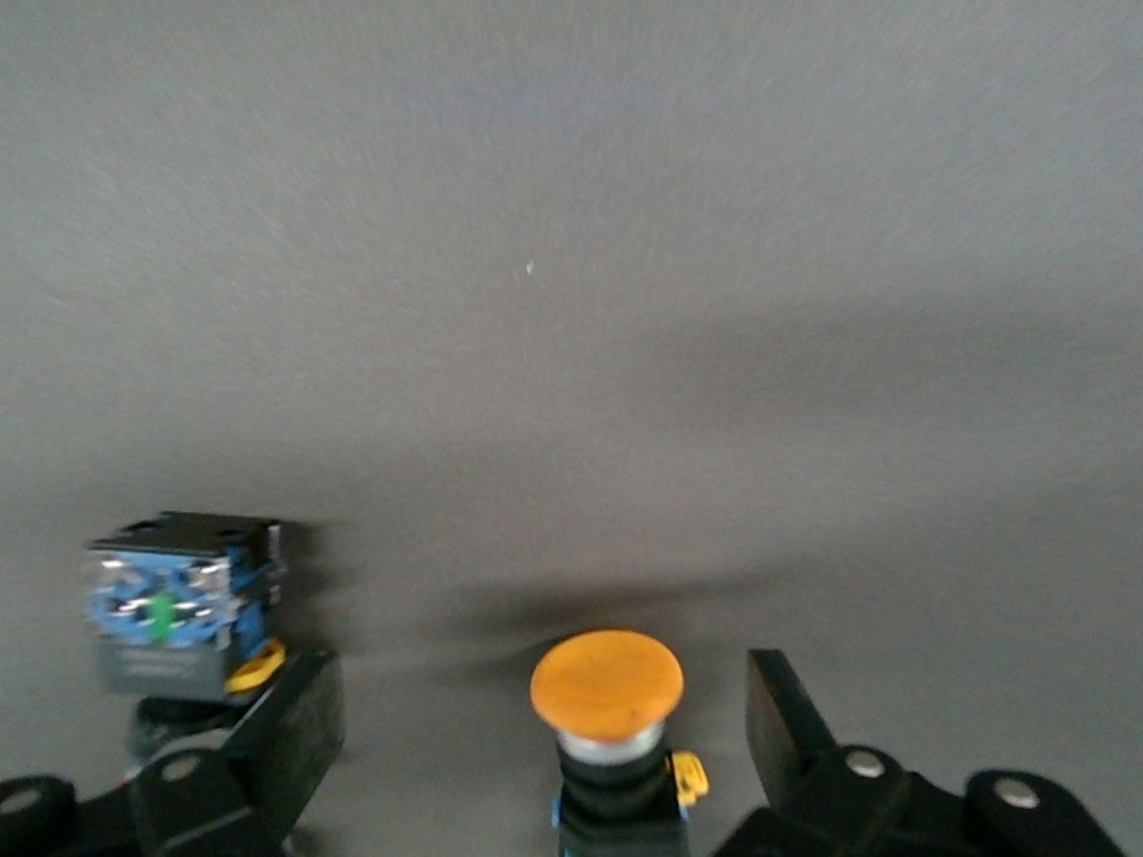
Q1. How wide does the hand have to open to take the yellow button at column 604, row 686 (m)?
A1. 0.039

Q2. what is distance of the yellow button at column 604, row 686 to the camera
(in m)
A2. 0.176

